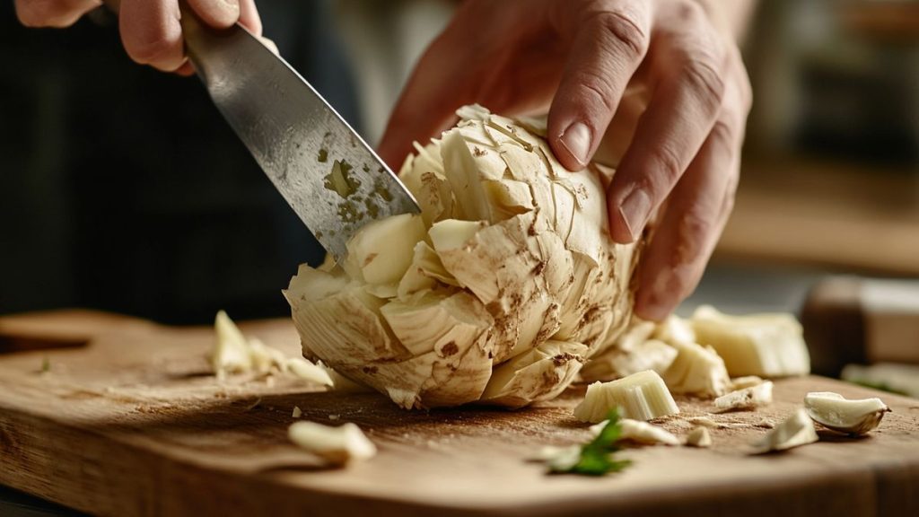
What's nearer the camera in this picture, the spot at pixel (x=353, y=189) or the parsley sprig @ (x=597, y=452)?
The parsley sprig @ (x=597, y=452) is nearer.
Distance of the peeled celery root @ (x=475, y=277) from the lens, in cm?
Depth: 52.9 centimetres.
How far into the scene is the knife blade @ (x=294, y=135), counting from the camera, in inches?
It's roughly 22.9 inches from the lens.
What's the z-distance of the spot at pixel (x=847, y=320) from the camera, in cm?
71.9 centimetres.
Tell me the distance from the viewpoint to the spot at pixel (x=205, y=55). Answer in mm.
Depth: 594 millimetres.
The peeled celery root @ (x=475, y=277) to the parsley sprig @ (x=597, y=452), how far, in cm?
Around 8.1 centimetres, point to point.
